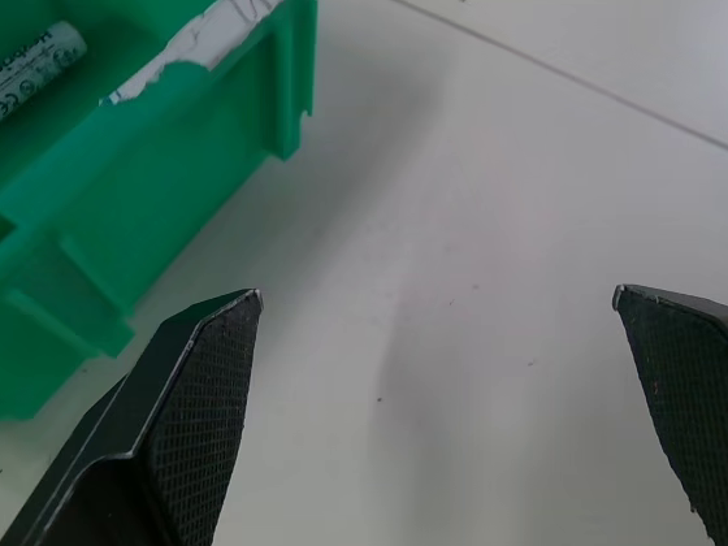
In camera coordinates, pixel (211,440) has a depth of 3 inches.
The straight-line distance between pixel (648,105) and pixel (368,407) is 8 inches.
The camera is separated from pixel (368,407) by 7 inches.
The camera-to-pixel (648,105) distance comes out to 10 inches.
